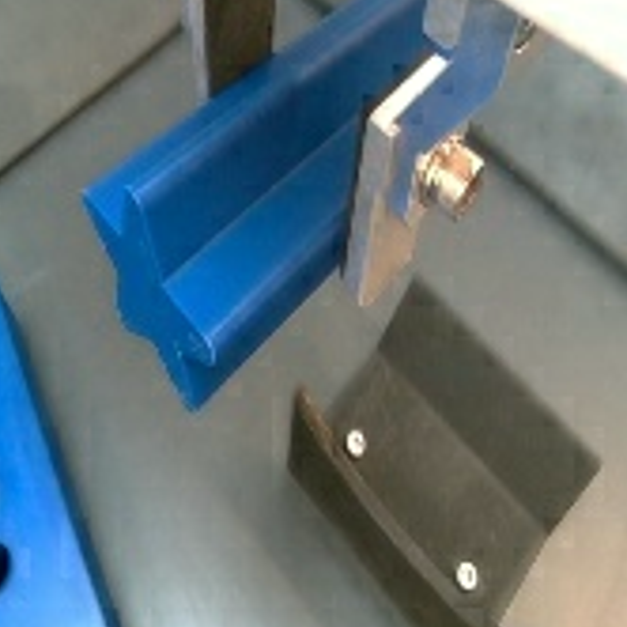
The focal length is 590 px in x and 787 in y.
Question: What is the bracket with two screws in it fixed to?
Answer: It is fixed to the flat grey surface beneath it.

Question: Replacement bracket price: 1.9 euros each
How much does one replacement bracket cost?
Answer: 1.9 euros

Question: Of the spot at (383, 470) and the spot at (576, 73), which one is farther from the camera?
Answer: spot at (576, 73)

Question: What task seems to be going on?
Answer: A gripper seems to be holding a blue part above a work surface, perhaps to place or insert it.

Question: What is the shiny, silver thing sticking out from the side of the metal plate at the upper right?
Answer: It looks like a metal bolt.

